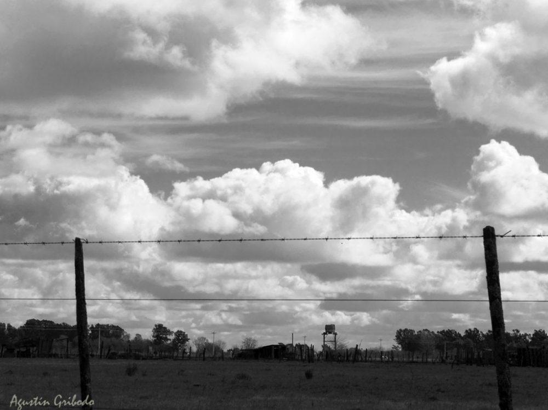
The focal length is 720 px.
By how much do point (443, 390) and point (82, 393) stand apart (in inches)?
978

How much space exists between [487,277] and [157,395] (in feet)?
65.7

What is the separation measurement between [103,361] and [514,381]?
4768 centimetres

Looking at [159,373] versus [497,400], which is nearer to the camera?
[497,400]

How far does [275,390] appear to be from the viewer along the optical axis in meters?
36.2

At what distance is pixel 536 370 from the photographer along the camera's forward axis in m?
69.9

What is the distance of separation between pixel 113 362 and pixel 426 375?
38.7 m

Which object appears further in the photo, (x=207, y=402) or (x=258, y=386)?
(x=258, y=386)

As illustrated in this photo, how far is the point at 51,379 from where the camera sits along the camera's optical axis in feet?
134

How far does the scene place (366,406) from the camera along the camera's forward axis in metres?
28.4

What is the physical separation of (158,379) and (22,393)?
12542 mm

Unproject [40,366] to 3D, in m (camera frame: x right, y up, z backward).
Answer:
(-19.62, -13.57, -60.12)

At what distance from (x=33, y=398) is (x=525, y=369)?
5525 centimetres

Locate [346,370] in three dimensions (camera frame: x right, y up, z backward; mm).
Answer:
(6064, -13927, -60281)

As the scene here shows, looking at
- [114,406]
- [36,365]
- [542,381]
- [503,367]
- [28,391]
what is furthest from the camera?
[36,365]

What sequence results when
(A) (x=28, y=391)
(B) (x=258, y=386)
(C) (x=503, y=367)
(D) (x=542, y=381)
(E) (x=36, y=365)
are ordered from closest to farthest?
(C) (x=503, y=367) → (A) (x=28, y=391) → (B) (x=258, y=386) → (D) (x=542, y=381) → (E) (x=36, y=365)

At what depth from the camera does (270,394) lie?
33312mm

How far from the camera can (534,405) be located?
30.4 m

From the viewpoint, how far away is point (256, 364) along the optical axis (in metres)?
77.2

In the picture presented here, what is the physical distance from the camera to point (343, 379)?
45.9m

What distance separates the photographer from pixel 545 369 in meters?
74.9

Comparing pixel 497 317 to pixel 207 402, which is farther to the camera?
pixel 207 402

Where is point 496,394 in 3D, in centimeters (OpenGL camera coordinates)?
(1110, -947, -3578)
